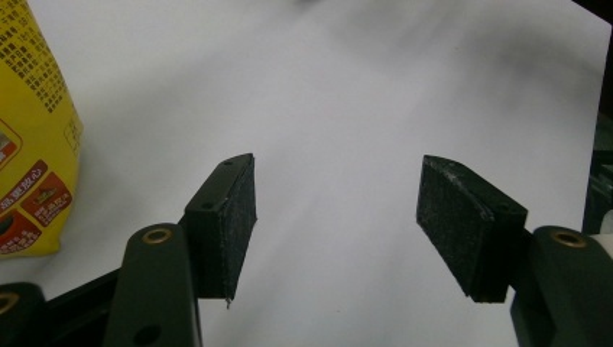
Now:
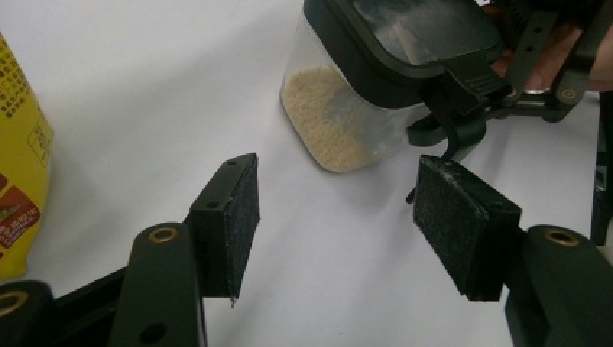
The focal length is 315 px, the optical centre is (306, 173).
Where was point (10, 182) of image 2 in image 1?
[50, 169]
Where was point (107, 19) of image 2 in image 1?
[128, 23]
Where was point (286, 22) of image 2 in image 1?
[294, 24]
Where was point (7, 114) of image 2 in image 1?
[49, 110]
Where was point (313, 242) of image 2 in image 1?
[314, 229]
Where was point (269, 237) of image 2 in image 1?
[274, 224]
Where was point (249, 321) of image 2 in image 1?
[254, 299]
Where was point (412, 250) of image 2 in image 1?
[408, 240]
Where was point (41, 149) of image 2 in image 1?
[73, 141]
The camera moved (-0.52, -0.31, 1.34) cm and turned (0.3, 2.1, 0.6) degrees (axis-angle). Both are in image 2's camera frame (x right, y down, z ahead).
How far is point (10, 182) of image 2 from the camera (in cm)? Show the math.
Match in image 1: (50, 169)
Lens distortion: small
With the camera's turn undone = (50, 169) rotated by (-0.3, -2.1, -0.6) degrees = (30, 173)
Shift in x = 30 − 10 = 20 px
Pixels from centre = 30 − 306 = -276 px
Depth = (focal length × move right − pixels from centre × move ahead) / shift = (315 × (-0.52) − (-276) × 1.34) / 20 = (-163.8 − (-369.84)) / 20 = 206.04 / 20 = 10.3 cm
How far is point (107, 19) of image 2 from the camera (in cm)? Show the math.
Match in image 1: (128, 23)
Lens distortion: small
With the camera's turn undone = (128, 23) rotated by (-0.3, -2.1, -0.6) degrees = (111, 24)
Shift in y = 24 − 19 = 5 px, too small to triangulate
Estimated depth ≈ 19.8 cm
